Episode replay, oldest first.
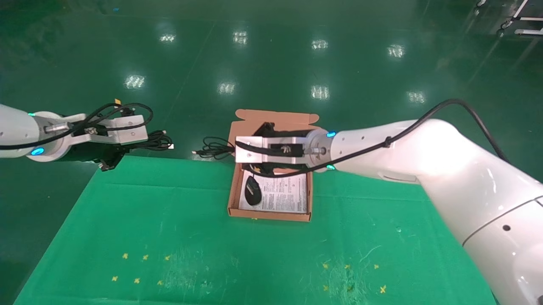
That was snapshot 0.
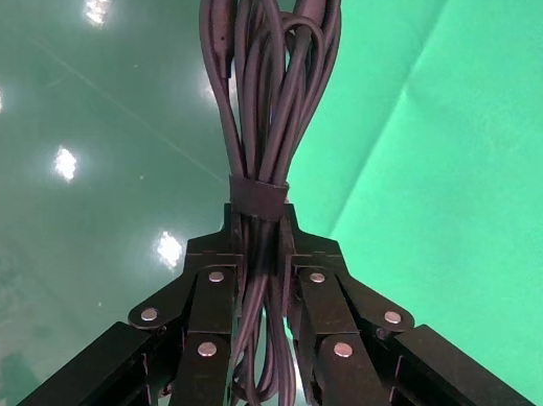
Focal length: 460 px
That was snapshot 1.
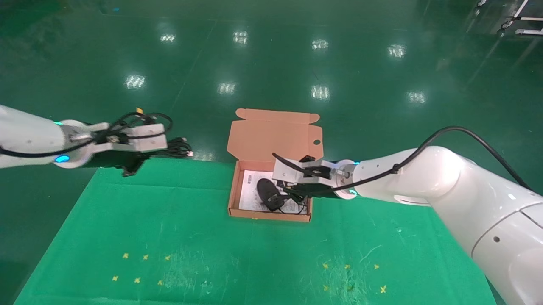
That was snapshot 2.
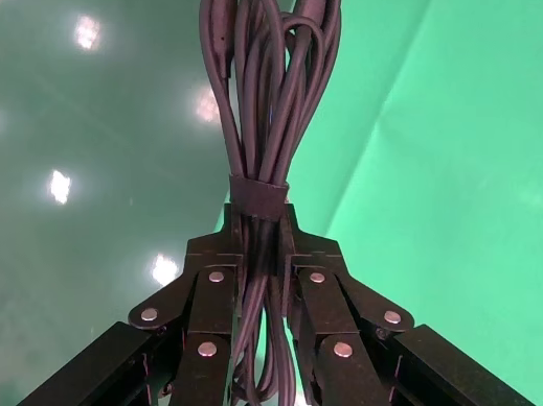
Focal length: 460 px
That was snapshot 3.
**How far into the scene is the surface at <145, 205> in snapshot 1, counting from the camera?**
58.4 cm.

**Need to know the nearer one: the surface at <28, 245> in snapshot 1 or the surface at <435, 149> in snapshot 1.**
The surface at <435, 149> in snapshot 1.

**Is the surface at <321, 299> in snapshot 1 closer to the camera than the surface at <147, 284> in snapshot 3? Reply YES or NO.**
YES.

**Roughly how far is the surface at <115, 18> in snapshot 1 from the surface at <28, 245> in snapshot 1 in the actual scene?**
46.6 cm.

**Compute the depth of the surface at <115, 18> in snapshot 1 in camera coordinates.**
53.3 cm.

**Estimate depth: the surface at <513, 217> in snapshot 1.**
36.0 cm.

